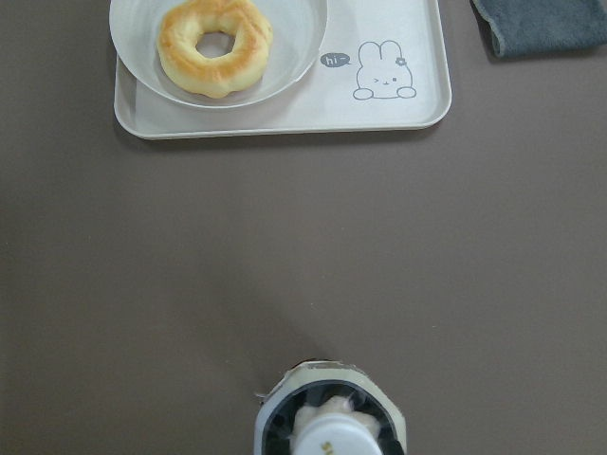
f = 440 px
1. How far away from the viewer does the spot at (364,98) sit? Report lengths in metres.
0.413 metres
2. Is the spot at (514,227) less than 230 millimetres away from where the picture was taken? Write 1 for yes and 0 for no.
0
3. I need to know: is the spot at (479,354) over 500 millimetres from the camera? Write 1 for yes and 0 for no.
0
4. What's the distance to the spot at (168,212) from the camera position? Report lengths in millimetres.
383 millimetres
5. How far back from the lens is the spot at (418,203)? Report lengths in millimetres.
391 millimetres
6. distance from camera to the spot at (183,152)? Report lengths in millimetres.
397 millimetres
